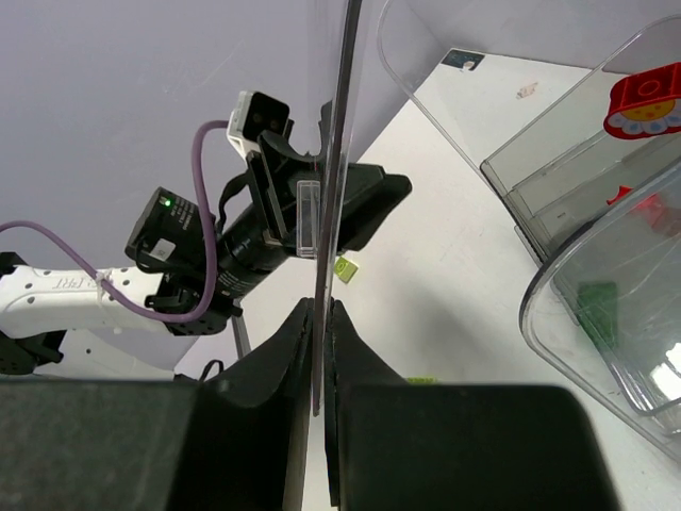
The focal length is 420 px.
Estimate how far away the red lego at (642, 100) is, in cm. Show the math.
True span ≈ 5.0 cm
Opposite edges: (642, 72), (642, 137)
Span in the image = 137 − 72 = 65 px
Depth = focal length × true span ÷ span in the image = 420 × 5.0 ÷ 65 = 32.3 cm
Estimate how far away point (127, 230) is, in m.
0.821
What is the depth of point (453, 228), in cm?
59.4
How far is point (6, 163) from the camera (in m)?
0.699
